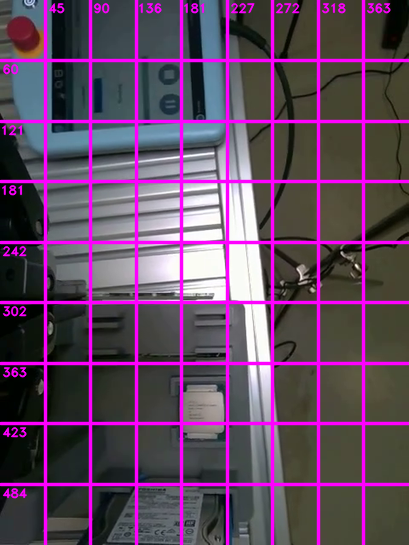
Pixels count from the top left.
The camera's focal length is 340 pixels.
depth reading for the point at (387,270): 119.1 centimetres
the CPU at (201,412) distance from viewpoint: 31.5 centimetres
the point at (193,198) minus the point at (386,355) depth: -79.7 centimetres
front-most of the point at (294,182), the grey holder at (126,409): The grey holder at (126,409)
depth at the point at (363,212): 122.4 centimetres
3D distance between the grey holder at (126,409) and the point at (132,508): 8.8 centimetres
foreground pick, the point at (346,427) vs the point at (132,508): The point at (132,508)
